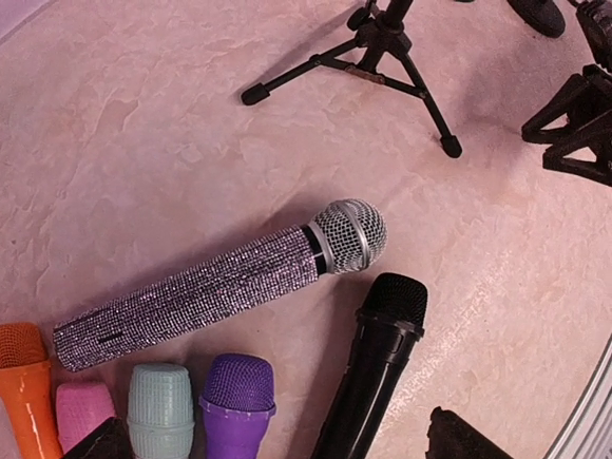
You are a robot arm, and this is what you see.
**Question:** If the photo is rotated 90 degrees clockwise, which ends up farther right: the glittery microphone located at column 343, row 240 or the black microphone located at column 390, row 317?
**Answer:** the glittery microphone

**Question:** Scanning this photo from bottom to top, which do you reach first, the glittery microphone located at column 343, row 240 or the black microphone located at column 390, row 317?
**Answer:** the black microphone

